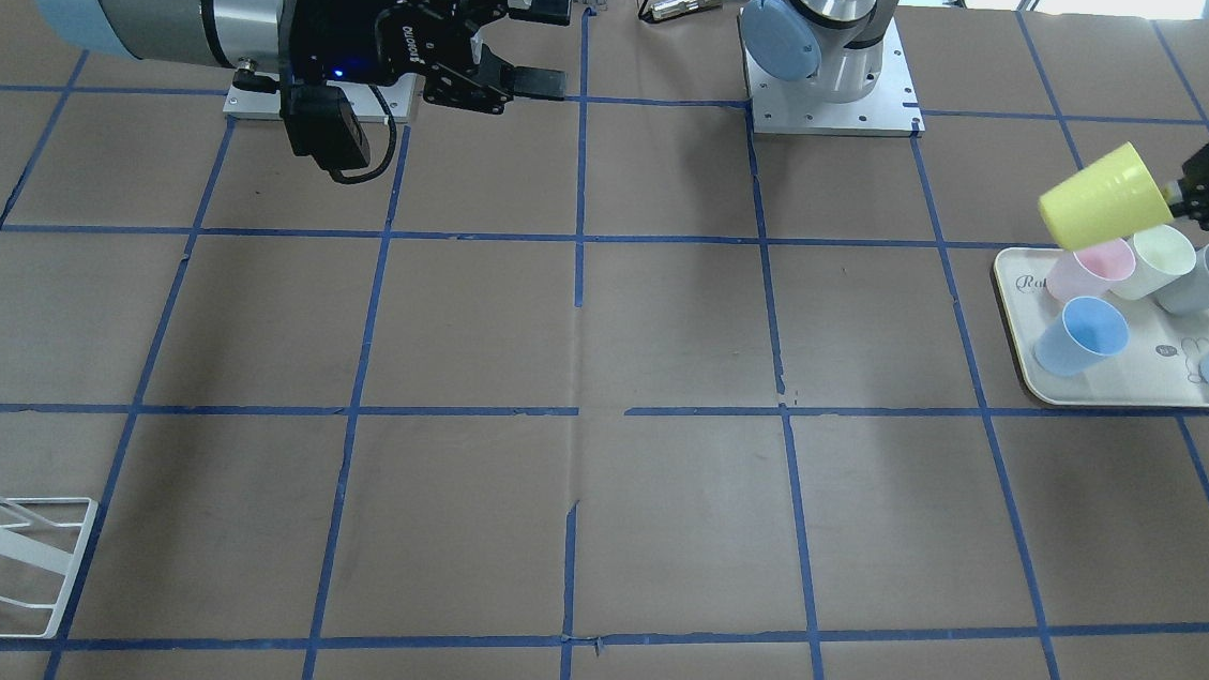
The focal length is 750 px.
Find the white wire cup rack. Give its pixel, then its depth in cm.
(66, 562), 73.9 cm
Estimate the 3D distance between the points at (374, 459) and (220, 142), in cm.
52.9
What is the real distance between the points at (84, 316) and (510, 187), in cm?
52.6
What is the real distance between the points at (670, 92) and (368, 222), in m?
0.467
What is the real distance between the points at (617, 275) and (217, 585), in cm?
54.3
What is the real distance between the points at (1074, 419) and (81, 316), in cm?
117.3
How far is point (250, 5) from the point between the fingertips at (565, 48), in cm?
19.5
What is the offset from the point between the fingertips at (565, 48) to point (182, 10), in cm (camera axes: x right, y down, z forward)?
-22.7, -0.5, -5.5
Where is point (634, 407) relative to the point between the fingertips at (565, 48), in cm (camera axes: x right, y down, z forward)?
4.5, 29.4, 35.2
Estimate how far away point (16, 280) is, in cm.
90.1
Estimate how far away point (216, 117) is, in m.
1.041
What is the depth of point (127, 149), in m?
1.002
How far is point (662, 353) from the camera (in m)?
0.893
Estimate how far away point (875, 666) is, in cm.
73.6
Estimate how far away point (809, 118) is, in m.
1.079
